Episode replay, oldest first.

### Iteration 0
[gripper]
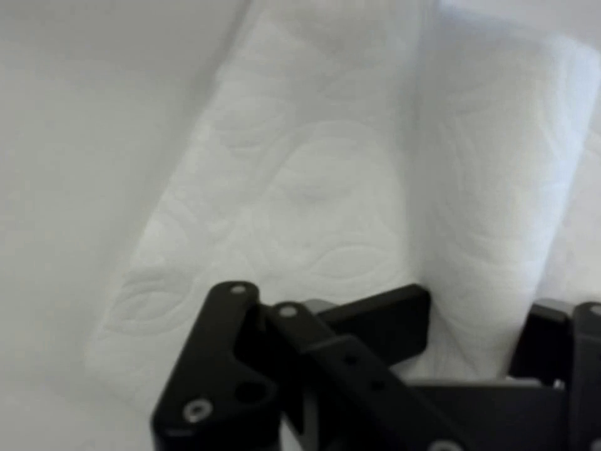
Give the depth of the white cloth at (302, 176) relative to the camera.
roughly 6.3 in
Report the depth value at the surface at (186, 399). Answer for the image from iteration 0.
roughly 3.4 in
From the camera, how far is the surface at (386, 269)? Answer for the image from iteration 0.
roughly 6.2 in

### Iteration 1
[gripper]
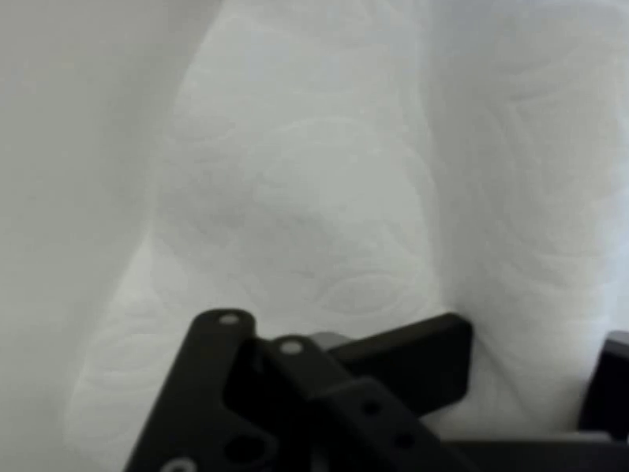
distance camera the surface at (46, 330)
roughly 7.2 in
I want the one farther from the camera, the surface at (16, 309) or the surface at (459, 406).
the surface at (16, 309)
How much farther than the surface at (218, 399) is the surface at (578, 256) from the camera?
roughly 1.3 in
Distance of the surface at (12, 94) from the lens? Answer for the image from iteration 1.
roughly 6.7 in
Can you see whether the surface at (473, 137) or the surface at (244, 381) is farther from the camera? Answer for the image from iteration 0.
the surface at (473, 137)
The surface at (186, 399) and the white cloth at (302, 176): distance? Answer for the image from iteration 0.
roughly 3.5 in
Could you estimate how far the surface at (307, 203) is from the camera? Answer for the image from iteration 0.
roughly 6.3 in
